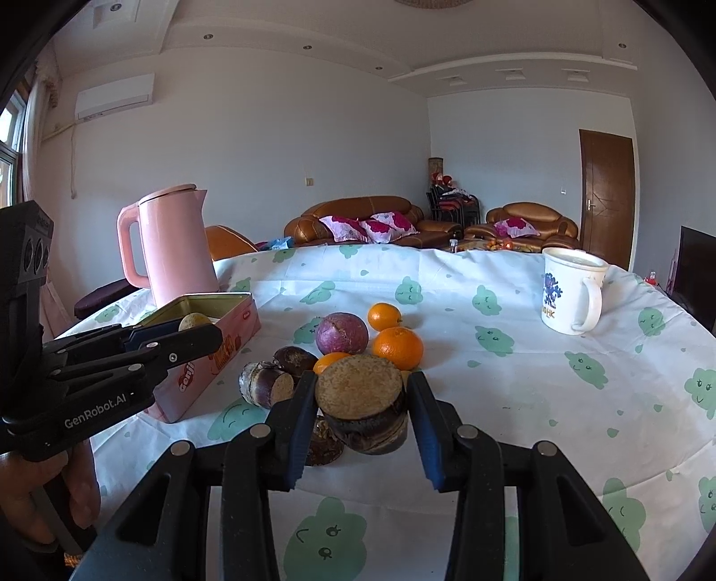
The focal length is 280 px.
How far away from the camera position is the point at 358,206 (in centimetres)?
308.3

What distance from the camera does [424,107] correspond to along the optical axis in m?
3.79

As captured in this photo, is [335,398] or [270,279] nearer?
[335,398]

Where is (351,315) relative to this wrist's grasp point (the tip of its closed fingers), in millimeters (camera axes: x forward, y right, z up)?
(142, -11, 29)

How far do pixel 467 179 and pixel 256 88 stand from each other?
3378 mm

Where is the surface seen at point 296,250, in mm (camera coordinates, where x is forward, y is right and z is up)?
(522, -127, 112)

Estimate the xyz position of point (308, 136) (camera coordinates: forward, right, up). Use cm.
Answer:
(264.8, -59.9, 194.4)

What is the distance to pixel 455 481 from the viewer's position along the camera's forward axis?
6.3 centimetres

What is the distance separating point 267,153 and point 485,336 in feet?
9.47

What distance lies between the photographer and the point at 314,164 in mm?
2812

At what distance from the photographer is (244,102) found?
2019mm

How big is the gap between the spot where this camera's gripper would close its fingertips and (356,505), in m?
0.08

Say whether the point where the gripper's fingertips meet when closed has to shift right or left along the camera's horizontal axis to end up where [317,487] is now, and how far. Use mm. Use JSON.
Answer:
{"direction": "left", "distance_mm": 28}

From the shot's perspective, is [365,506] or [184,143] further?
[184,143]

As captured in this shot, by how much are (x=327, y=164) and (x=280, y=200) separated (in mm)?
772

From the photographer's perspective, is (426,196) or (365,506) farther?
(426,196)

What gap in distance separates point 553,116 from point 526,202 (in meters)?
1.52

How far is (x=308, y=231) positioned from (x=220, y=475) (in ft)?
8.79

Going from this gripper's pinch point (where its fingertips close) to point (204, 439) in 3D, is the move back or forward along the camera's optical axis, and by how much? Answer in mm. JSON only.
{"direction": "forward", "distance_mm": 47}

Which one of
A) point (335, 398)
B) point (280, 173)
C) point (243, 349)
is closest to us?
point (335, 398)

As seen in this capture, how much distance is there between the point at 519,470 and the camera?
61 millimetres

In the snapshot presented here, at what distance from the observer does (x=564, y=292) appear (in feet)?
0.87

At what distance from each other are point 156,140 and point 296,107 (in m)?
1.58

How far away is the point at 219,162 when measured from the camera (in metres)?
2.08

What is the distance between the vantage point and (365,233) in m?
2.64

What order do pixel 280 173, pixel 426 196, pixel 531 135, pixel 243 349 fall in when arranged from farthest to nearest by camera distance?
1. pixel 426 196
2. pixel 531 135
3. pixel 280 173
4. pixel 243 349

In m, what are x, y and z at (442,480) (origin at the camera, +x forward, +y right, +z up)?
(0.063, 0.023, -0.048)
